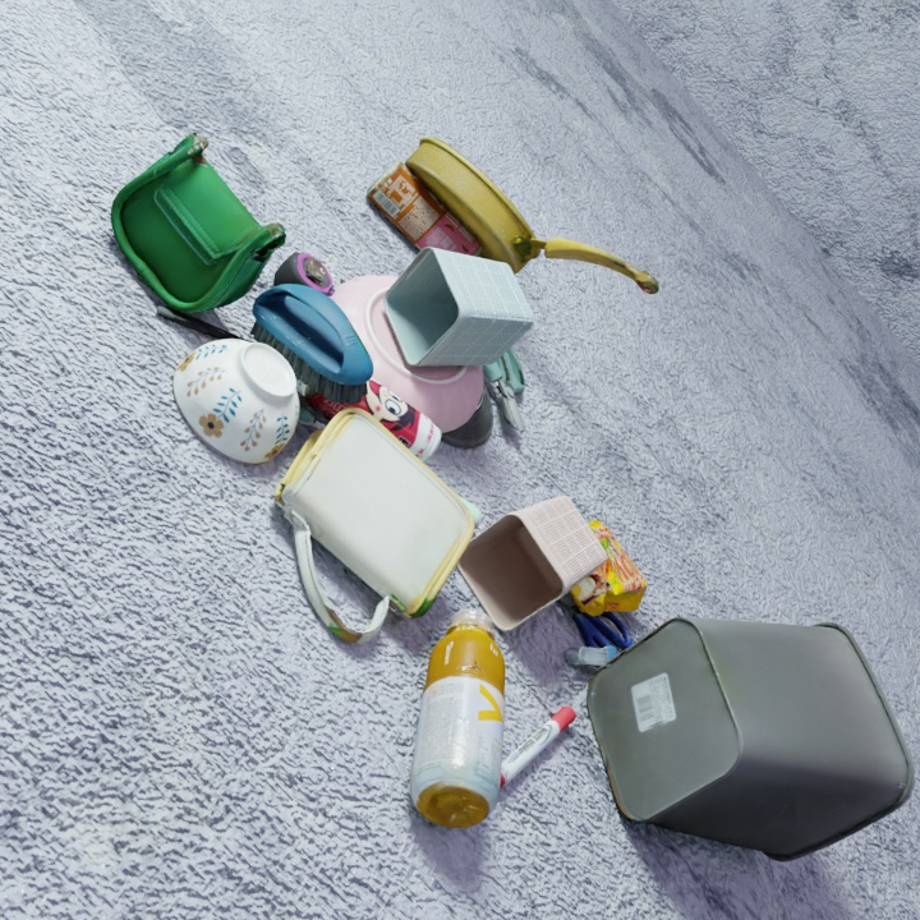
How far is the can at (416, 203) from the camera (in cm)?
139.8
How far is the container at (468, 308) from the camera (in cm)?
115.7
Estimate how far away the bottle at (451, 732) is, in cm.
93.6
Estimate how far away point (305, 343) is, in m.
0.99
